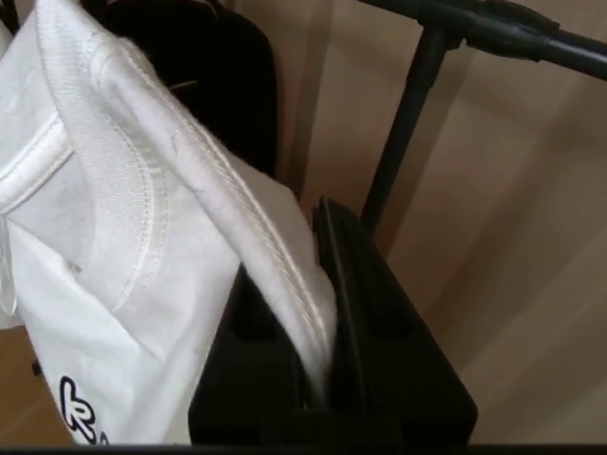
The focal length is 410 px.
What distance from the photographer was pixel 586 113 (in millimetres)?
530

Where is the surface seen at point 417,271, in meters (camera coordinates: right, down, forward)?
(0.219, 0.085, 0.812)

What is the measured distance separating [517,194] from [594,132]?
0.129m

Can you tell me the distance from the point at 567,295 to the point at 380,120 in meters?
0.404

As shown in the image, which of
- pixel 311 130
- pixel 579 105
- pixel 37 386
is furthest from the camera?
pixel 37 386

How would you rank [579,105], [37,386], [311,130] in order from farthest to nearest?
[37,386]
[311,130]
[579,105]

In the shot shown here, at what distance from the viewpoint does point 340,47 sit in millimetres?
596

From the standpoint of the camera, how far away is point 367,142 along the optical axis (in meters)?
0.675

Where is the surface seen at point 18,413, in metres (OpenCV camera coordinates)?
(-0.779, 0.511, 1.055)

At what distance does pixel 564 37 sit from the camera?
0.924 ft

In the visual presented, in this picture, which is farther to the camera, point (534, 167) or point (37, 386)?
point (37, 386)

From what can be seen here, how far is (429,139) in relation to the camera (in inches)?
24.81

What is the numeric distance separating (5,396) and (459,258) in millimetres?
1232

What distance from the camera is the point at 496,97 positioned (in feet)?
1.838

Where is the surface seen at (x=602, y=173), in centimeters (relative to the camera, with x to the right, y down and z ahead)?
(38.9, -7.0, 55.9)

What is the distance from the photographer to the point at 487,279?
739mm

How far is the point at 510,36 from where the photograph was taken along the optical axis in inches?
11.74

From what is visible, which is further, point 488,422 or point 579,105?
point 488,422

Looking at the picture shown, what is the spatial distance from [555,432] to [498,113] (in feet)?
2.092

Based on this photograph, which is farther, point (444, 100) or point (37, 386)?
point (37, 386)

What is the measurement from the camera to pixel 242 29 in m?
0.554

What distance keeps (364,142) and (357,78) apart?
0.104 metres

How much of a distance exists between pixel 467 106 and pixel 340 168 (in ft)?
0.755
